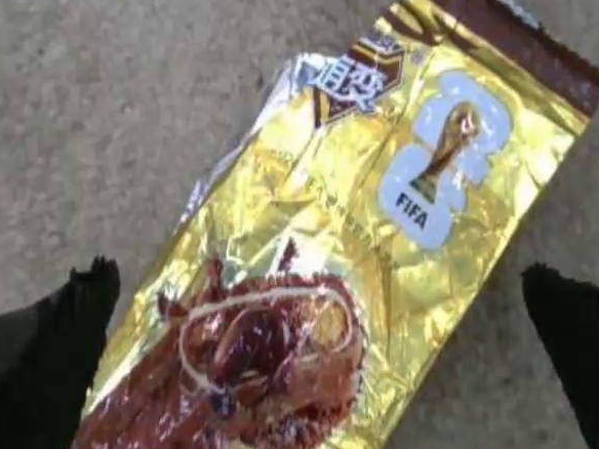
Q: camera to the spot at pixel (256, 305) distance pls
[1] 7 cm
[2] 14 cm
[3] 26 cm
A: [2]
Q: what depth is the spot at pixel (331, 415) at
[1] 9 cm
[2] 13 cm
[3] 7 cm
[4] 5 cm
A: [2]
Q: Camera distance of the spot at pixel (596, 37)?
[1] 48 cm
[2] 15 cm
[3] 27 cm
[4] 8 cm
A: [2]
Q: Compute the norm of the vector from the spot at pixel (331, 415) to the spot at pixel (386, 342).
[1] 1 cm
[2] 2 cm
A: [2]
